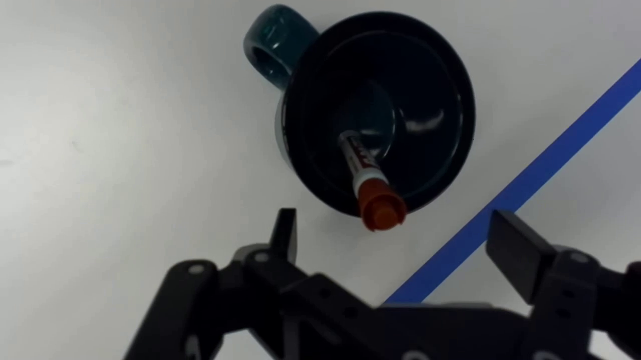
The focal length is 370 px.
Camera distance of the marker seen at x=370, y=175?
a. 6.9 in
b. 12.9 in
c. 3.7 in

a

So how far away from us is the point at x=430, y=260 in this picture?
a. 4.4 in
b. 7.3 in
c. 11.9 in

c

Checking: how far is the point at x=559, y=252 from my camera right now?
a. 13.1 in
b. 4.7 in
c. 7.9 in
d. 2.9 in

b

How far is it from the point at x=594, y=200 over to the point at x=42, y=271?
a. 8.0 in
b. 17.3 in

b

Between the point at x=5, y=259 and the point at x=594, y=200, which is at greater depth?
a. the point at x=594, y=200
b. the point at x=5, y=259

a

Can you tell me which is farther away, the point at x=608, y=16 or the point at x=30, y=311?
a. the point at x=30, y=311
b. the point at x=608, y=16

b

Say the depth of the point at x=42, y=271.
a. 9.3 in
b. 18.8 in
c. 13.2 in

a

